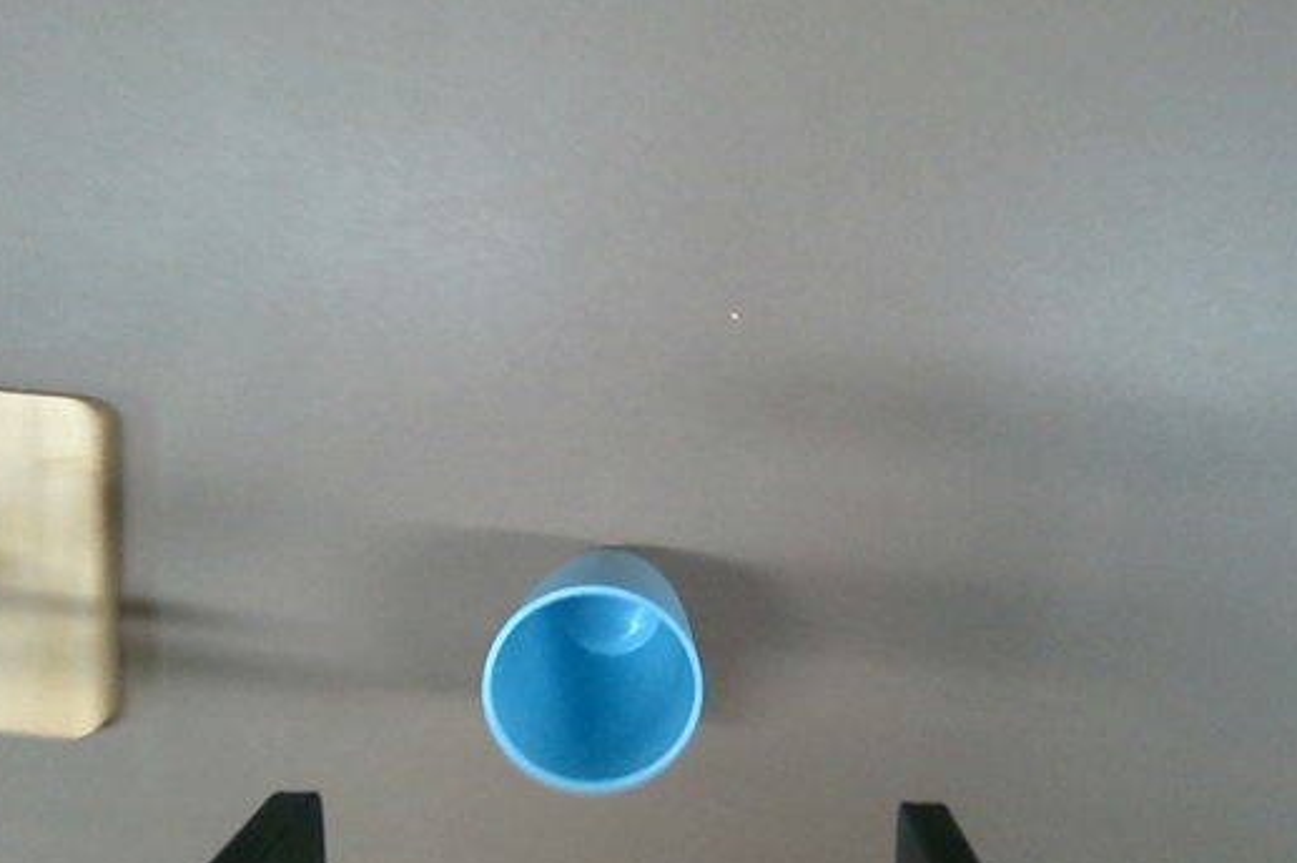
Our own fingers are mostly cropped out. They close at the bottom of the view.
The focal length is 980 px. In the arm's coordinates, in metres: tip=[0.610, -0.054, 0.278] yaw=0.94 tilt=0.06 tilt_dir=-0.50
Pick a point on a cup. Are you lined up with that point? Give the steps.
Cup: at (595, 676)
Going straight down, the gripper lands at: (645, 534)
Gap right in the image ≈ -0.024 m
Gap up in the image ≈ -0.062 m
Image right, in the arm's axes = (cos(yaw), sin(yaw)) = (cos(0.94), sin(0.94)) = (0.590, 0.808)
Image up, in the arm's axes = (-sin(yaw), cos(yaw)) = (-0.808, 0.590)
Move = gap right · image right + gap up · image up = -0.024 · (0.590, 0.808) + (-0.062) · (-0.808, 0.590) = (0.036, -0.056) m
Target = tip + move = (0.610, -0.054) + (0.036, -0.056) = (0.646, -0.110) m
Distance to move = √(0.036² + (-0.056)²) = 0.067 m
Lined up (within 0.02 m)? 0.067 ≥ 0.02, so no
